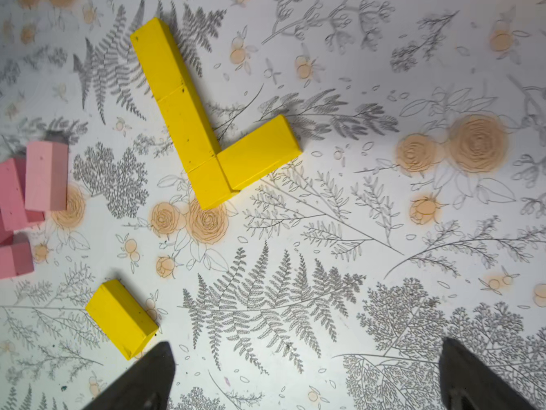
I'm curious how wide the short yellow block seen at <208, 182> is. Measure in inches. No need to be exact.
1

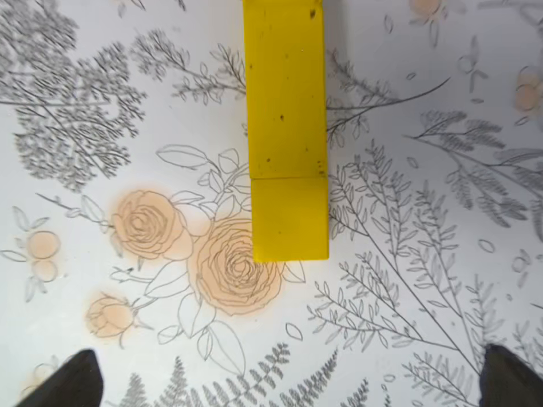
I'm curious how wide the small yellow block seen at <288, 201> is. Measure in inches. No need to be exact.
1

